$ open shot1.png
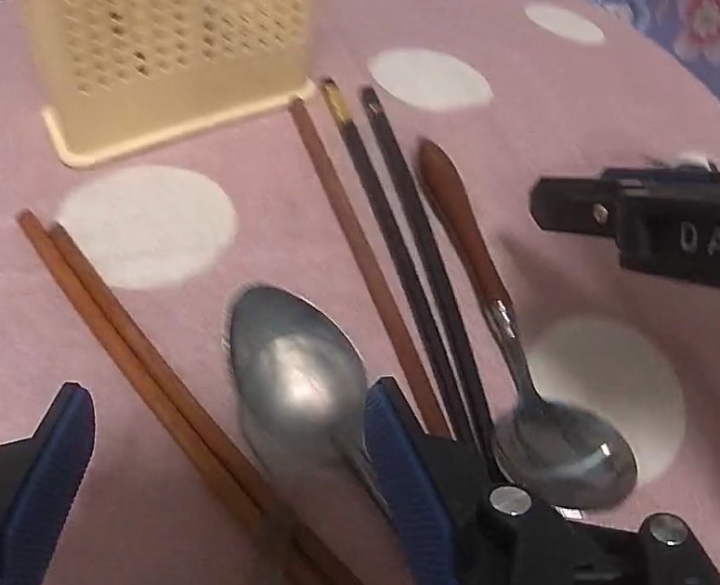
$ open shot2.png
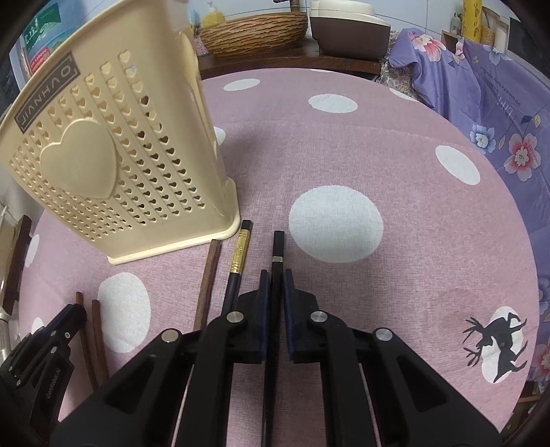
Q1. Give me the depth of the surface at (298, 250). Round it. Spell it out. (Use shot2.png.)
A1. fourteen centimetres

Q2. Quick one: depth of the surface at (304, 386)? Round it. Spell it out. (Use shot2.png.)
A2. nine centimetres

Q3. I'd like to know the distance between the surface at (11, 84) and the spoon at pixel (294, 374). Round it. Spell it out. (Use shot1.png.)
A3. twenty-five centimetres

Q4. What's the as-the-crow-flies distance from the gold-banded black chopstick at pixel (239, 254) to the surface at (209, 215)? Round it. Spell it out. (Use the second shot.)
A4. three centimetres

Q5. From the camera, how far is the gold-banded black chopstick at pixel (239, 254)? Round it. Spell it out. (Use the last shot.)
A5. fourteen centimetres

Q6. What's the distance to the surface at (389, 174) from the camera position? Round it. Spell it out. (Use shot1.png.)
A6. twenty-five centimetres

